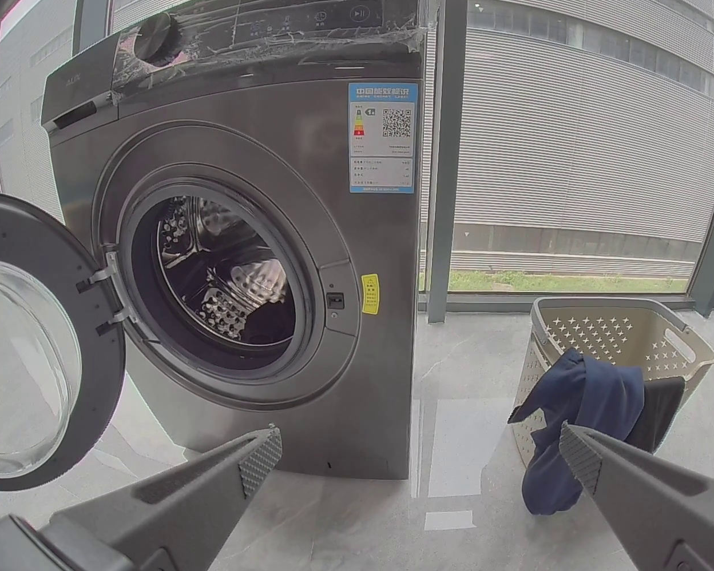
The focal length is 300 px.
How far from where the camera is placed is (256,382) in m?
0.483

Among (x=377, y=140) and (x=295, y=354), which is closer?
(x=377, y=140)

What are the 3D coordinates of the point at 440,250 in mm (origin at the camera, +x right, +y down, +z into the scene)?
(285, -123, 988)

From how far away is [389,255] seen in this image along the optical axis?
334mm

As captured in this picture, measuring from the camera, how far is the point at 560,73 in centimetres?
75.9

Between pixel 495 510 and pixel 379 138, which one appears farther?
pixel 495 510

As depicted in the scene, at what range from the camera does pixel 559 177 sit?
0.940 metres

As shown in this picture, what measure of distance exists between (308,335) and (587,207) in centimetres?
121.4

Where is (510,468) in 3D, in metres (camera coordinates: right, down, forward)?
(0.339, 0.435, 0.562)

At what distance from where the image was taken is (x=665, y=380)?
0.330 metres

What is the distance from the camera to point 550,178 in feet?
3.119

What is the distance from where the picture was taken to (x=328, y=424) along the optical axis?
0.501m

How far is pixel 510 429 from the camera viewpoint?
658 millimetres

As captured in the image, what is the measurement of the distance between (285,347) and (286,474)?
1.205ft

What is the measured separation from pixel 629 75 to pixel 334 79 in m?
1.288

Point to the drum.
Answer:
(226,284)

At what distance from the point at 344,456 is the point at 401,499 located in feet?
0.536

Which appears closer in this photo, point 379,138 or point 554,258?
point 379,138
